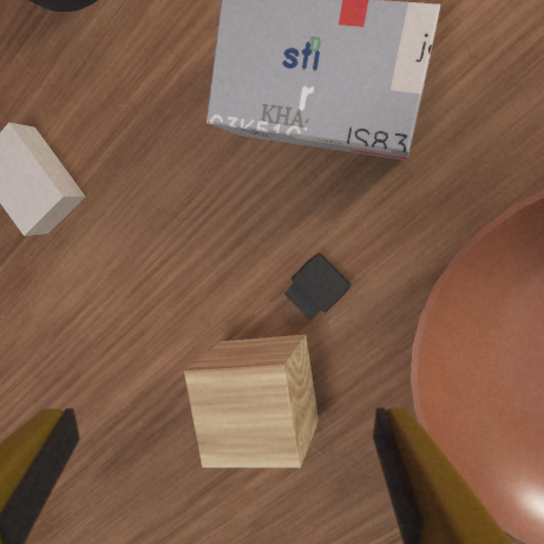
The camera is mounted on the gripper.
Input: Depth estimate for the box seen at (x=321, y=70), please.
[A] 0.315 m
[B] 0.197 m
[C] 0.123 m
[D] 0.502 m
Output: [B] 0.197 m
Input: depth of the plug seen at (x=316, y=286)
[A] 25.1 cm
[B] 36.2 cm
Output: [A] 25.1 cm
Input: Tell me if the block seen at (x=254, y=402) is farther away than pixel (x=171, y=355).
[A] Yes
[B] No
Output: [B] No
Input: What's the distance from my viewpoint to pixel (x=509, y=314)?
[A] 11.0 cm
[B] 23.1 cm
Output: [B] 23.1 cm
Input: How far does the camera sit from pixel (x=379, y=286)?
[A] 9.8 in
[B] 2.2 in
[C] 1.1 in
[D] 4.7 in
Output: [A] 9.8 in
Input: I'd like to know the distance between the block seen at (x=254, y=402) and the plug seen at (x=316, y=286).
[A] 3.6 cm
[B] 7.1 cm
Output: [B] 7.1 cm
